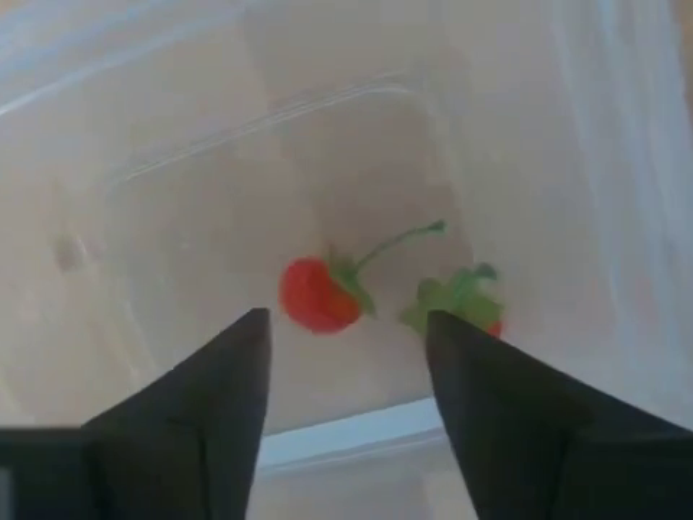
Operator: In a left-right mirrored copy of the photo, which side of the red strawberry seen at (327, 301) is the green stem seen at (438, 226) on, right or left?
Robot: Left.
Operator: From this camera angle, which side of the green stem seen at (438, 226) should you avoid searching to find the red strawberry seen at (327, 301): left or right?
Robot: Right.
